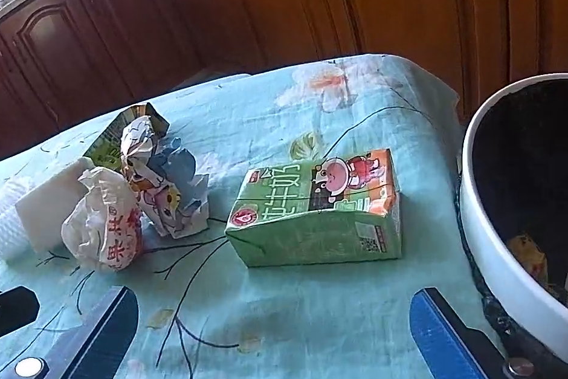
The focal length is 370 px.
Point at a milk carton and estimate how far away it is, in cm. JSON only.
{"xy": [319, 216], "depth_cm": 16.9}
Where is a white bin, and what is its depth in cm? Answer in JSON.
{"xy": [534, 304], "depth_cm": 11.2}
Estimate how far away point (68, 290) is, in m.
0.24
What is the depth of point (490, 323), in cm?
13.4
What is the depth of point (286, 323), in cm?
16.7
